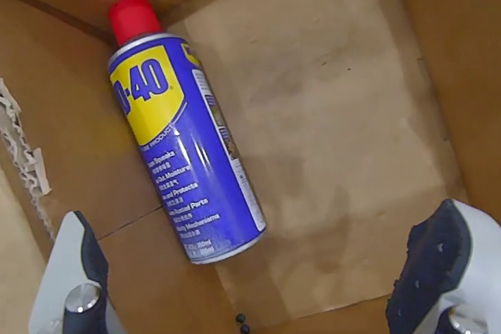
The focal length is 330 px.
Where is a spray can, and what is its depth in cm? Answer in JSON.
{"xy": [180, 150], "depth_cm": 22.0}
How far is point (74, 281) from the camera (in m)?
0.090
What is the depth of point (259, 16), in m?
0.254
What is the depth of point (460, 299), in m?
0.077
